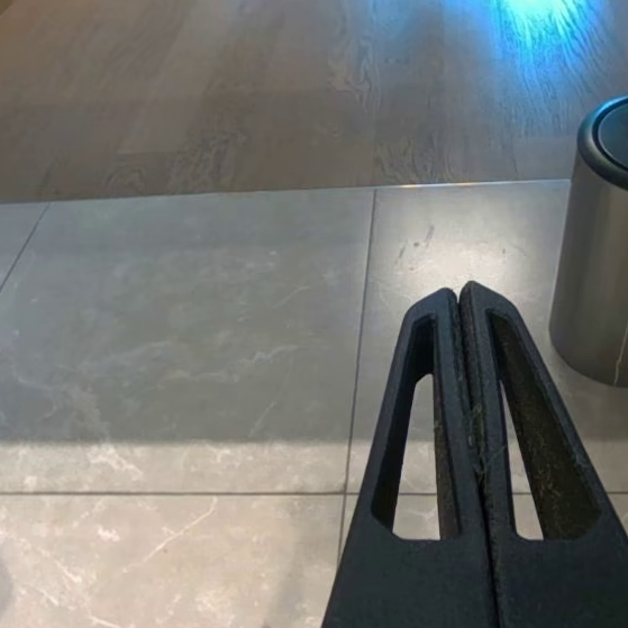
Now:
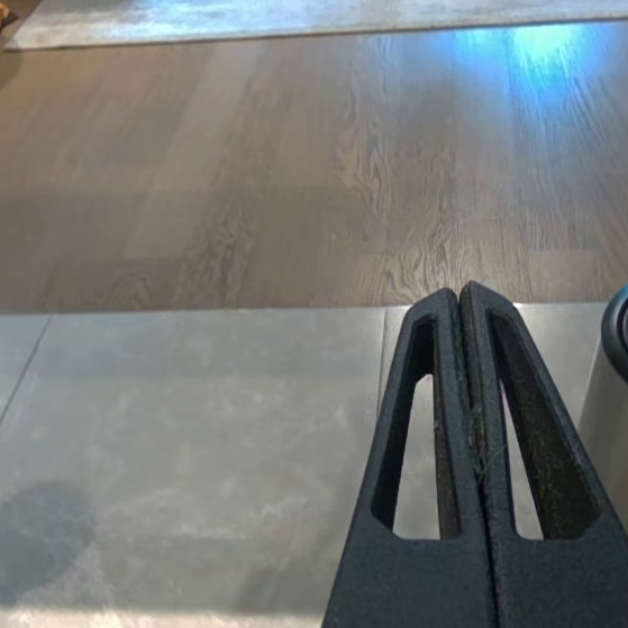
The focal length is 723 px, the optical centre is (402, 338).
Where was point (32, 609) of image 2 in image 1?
[31, 444]
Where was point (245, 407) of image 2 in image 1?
[238, 272]
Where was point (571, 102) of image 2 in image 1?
[555, 15]
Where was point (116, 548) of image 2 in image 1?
[112, 391]
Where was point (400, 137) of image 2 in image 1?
[389, 47]
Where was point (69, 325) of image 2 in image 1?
[66, 209]
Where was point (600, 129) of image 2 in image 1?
[583, 36]
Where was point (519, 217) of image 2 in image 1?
[504, 110]
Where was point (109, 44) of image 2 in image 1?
out of view
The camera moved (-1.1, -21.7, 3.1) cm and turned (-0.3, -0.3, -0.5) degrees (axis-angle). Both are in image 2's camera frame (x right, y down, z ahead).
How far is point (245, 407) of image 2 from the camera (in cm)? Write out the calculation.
In image 1: (238, 272)
Lens distortion: small
With the camera's turn undone = (238, 272) rotated by (0.3, 0.3, 0.5) degrees = (242, 267)
Shift in y = 267 − 407 = -140 px
Pixels from centre = 267 − 338 = -71 px
Depth = (focal length × move down − pixels from centre × move ahead) / shift = (723 × (-21.7) − (-71) × 3.1) / (-140) = (-15689.1 − (-220.1)) / (-140) = -15469 / (-140) = 110.5 cm
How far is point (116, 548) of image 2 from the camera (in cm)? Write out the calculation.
In image 1: (112, 391)
Lens distortion: small
With the camera's turn undone = (112, 391) rotated by (0.3, 0.3, 0.5) degrees = (116, 385)
Shift in y = 385 − 548 = -163 px
Pixels from centre = 385 − 338 = 47 px
Depth = (focal length × move down − pixels from centre × move ahead) / shift = (723 × (-21.7) − 47 × 3.1) / (-163) = (-15689.1 − 145.7) / (-163) = -15834.8 / (-163) = 97.1 cm
